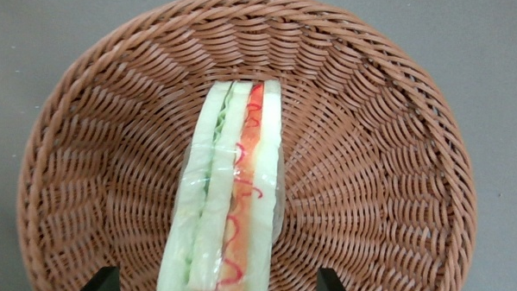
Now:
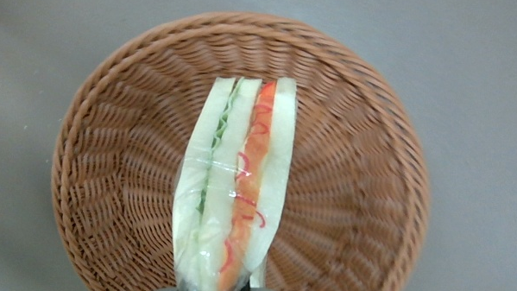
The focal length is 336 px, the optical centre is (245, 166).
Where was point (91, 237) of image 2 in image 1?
[61, 253]
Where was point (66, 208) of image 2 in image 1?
[34, 214]
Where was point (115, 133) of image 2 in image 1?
[106, 127]
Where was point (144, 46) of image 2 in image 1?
[161, 21]
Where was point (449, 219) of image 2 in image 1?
[475, 256]
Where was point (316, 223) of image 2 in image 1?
[334, 251]
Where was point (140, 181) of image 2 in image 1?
[130, 189]
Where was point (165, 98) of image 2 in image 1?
[172, 92]
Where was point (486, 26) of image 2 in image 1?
out of view
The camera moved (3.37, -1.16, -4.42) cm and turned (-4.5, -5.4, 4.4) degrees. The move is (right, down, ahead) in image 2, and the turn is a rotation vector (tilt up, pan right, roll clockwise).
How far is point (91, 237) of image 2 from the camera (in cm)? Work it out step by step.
Match in image 1: (61, 253)
Lens distortion: small
Without the rotation = (61, 253) rotated by (4.5, 5.4, -4.4) degrees = (109, 234)
Disparity in x = 109 - 91 = 18 px
Pixels from centre = 109 - 245 = -136 px
Depth = (focal length × move right - pixels from centre × move ahead) / disparity = (336 × 3.37 - (-136) × (-4.42)) / 18 = (1132.32 - 601.12) / 18 = 531.2 / 18 = 29.5 cm
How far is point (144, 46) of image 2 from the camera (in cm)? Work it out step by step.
Match in image 1: (161, 21)
Lens distortion: small
Without the rotation = (161, 21) rotated by (4.5, 5.4, -4.4) degrees = (180, -2)
Disparity in y = -2 - 46 = -48 px
Pixels from centre = -2 - 166 = -168 px
Depth = (focal length × move down - pixels from centre × move ahead) / disparity = (336 × (-1.16) - (-168) × (-4.42)) / (-48) = (-389.76 - 742.56) / (-48) = -1132.32 / (-48) = 23.6 cm
